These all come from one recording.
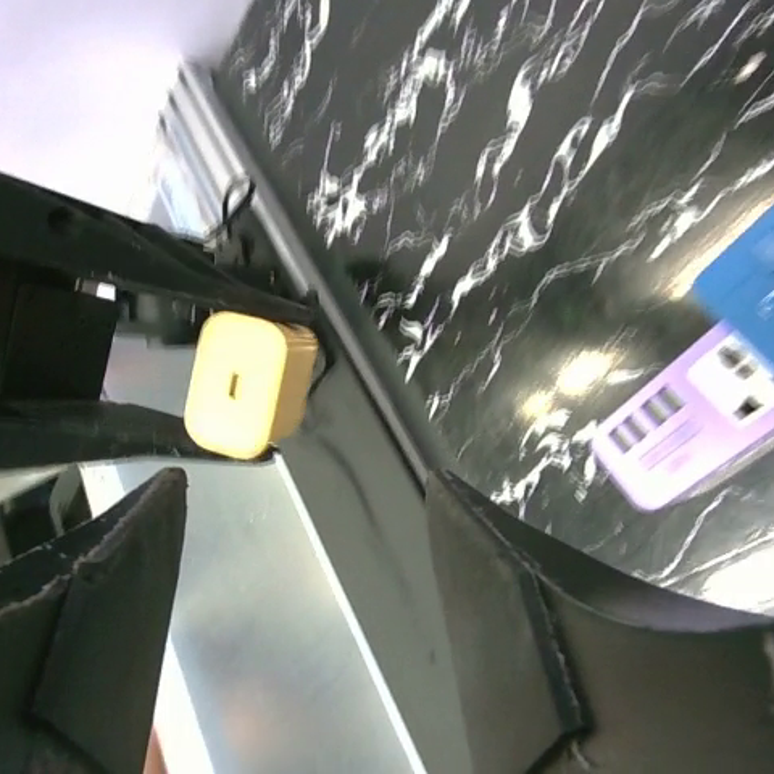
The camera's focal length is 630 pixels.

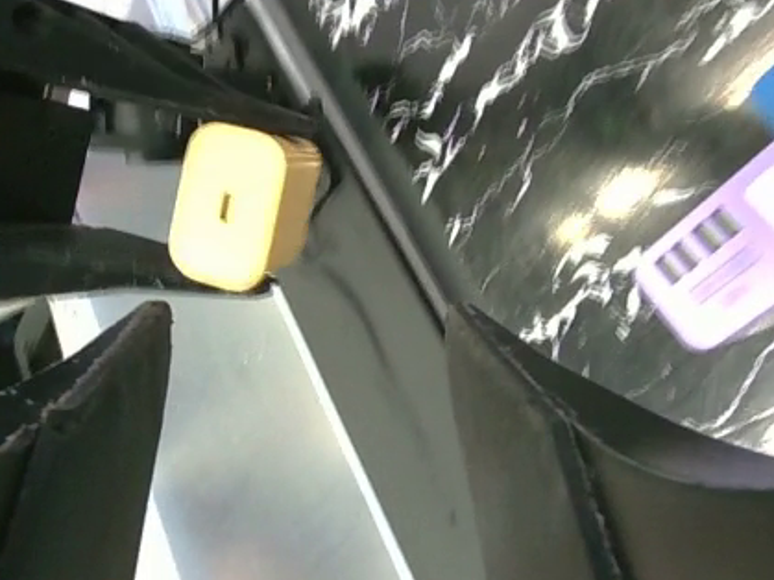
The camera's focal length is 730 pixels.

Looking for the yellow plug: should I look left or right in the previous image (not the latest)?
left
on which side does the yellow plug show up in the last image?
left
